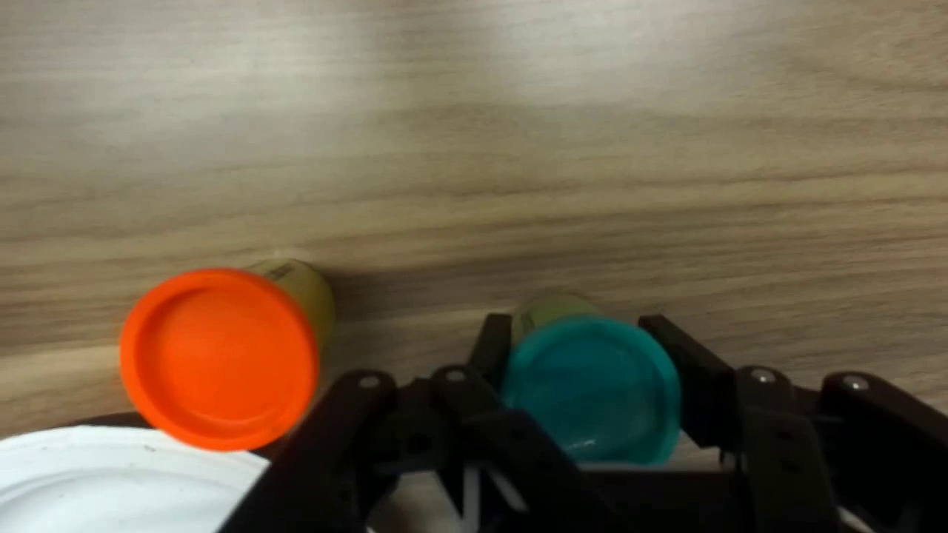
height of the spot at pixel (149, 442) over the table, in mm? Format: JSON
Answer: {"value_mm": 24}
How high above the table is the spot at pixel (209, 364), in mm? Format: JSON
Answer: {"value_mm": 50}
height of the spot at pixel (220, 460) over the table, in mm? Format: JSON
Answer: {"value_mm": 23}
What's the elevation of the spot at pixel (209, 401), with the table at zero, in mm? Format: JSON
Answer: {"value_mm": 51}
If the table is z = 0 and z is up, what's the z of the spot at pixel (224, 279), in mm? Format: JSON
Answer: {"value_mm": 54}
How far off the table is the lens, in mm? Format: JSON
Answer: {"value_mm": 190}
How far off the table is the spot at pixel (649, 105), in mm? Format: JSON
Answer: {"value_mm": 0}
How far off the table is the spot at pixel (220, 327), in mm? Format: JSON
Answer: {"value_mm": 51}
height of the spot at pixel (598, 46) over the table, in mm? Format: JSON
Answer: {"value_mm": 0}
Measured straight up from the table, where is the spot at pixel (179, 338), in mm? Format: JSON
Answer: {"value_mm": 50}
